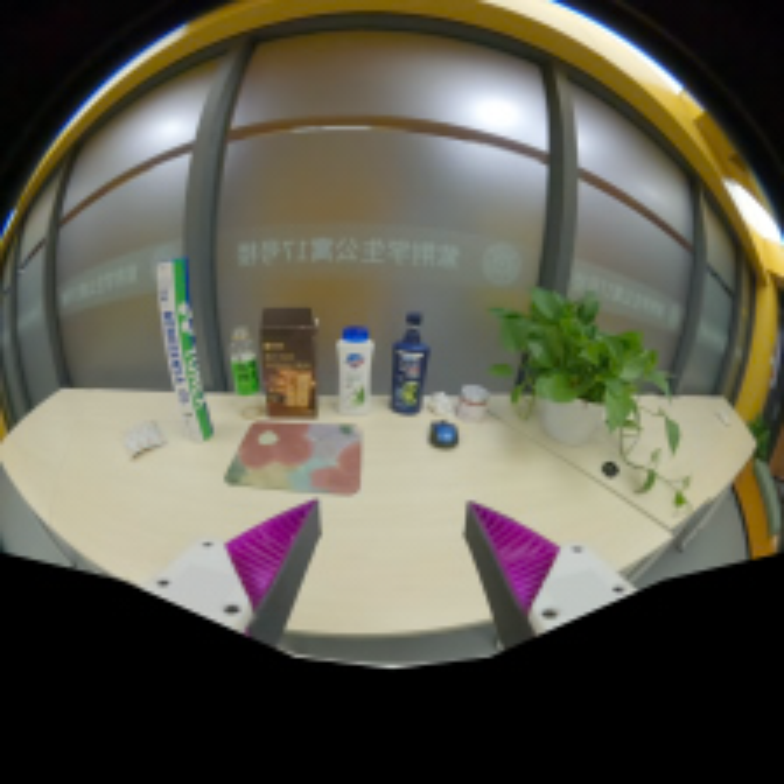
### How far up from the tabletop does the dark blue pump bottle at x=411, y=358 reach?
0.224m

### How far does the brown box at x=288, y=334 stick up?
0.239m

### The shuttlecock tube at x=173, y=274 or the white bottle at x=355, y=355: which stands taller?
the shuttlecock tube

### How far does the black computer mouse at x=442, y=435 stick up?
0.040m

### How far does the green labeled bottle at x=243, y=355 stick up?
0.205m

